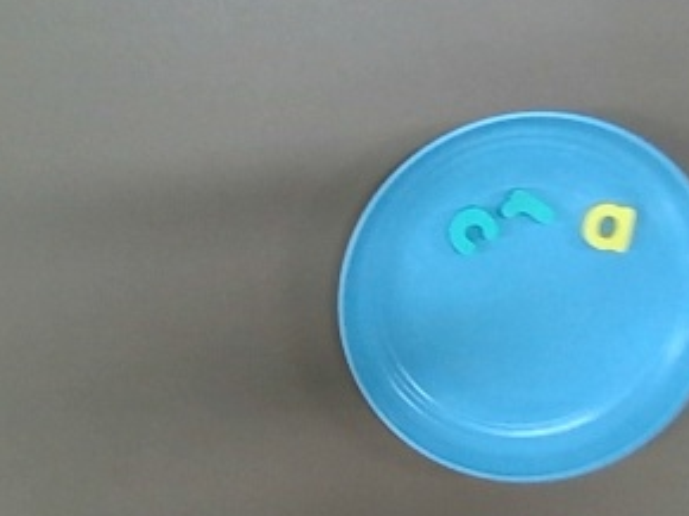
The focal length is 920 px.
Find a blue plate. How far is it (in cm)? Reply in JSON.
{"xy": [535, 296], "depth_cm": 48.4}
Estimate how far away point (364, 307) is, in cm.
47.1
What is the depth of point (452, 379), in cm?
49.3
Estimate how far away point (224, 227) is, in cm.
47.2
